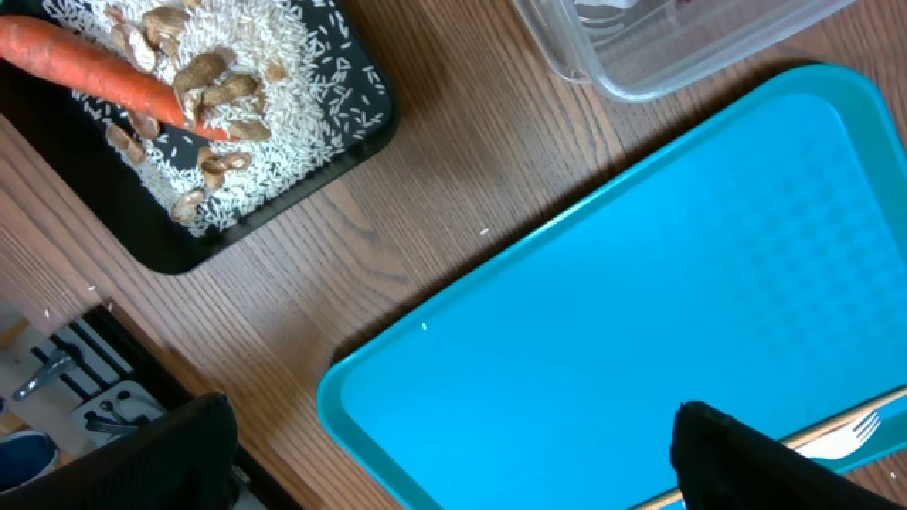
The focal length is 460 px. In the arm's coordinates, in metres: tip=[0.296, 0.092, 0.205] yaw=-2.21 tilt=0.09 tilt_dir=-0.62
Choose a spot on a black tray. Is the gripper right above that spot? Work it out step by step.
Black tray: pixel (38, 106)
Where the gripper would land: (455, 190)
Offset right in the image ≈ -0.250 m
Offset up in the image ≈ 0.050 m
Image right, in the arm's axes = (cos(yaw), sin(yaw)) = (cos(-2.21), sin(-2.21)) = (-0.597, -0.803)
Image up, in the arm's axes = (-sin(yaw), cos(yaw)) = (0.803, -0.597)
Move = offset right · image right + offset up · image up = -0.250 · (-0.597, -0.803) + 0.050 · (0.803, -0.597) = (0.189, 0.171) m
New position = tip + move = (0.296, 0.092) + (0.189, 0.171) = (0.485, 0.263) m
Length of the move = √(0.189² + 0.171²) = 0.255 m
Lined up (within 0.02 m)? 0.255 ≥ 0.02, so no
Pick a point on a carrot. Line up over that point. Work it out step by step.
Carrot: pixel (51, 54)
Where the gripper would land: (455, 190)
Offset right in the image ≈ -0.219 m
Offset up in the image ≈ 0.078 m
Image right, in the arm's axes = (cos(yaw), sin(yaw)) = (cos(-2.21), sin(-2.21)) = (-0.597, -0.803)
Image up, in the arm's axes = (-sin(yaw), cos(yaw)) = (0.803, -0.597)
Move = offset right · image right + offset up · image up = -0.219 · (-0.597, -0.803) + 0.078 · (0.803, -0.597) = (0.193, 0.129) m
New position = tip + move = (0.296, 0.092) + (0.193, 0.129) = (0.489, 0.221) m
Length of the move = √(0.193² + 0.129²) = 0.232 m
Lined up to begin with (within 0.02 m)? 0.232 ≥ 0.02, so no
